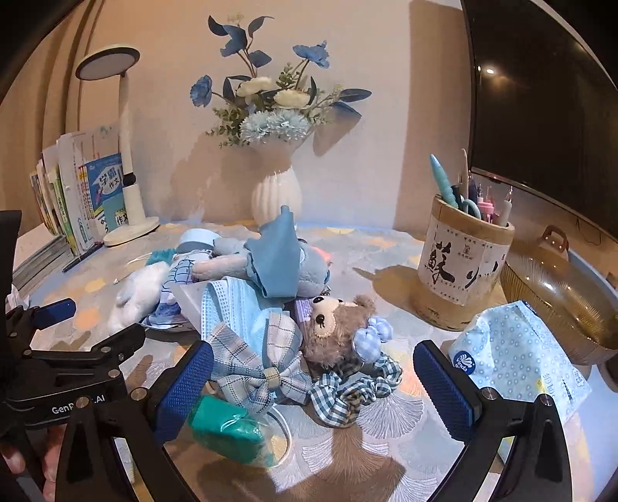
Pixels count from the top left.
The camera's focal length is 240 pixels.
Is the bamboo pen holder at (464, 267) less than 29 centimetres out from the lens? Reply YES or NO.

YES

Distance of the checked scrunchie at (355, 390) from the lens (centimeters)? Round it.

15 centimetres

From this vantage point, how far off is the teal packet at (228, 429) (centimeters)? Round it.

10 centimetres

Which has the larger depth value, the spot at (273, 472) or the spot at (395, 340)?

the spot at (395, 340)

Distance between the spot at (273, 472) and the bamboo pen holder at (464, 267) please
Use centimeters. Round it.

22 centimetres

